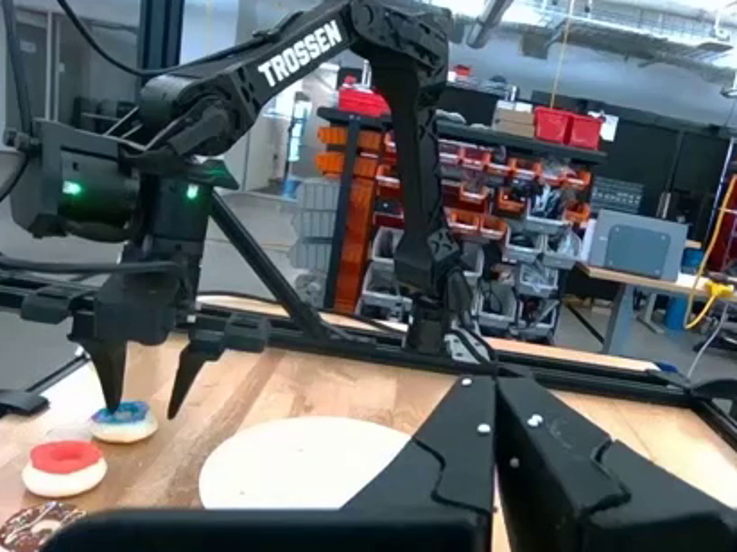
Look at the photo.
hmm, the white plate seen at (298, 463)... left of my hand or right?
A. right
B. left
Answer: B.
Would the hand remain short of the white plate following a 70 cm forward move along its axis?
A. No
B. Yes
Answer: A.
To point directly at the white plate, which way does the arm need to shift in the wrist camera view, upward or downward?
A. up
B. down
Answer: B.
